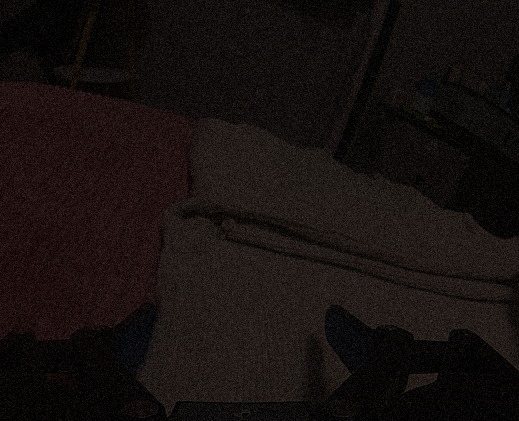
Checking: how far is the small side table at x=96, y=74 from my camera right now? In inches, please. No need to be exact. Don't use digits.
fifty-five inches
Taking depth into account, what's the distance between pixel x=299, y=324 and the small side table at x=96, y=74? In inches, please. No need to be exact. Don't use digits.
sixty-four inches
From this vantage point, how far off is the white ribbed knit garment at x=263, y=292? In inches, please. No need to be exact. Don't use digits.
eight inches
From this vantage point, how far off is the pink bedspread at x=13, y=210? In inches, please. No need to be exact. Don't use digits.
seven inches
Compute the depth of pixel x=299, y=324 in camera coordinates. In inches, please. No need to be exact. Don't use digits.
seven inches
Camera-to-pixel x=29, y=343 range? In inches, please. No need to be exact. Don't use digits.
three inches
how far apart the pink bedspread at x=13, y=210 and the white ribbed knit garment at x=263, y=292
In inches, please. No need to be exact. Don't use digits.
seven inches
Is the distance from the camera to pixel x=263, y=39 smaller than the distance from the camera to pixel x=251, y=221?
no
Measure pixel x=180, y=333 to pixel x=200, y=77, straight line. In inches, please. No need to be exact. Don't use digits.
sixty-eight inches
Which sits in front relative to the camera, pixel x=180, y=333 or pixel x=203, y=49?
pixel x=180, y=333
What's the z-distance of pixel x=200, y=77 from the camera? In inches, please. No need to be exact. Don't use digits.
sixty-six inches
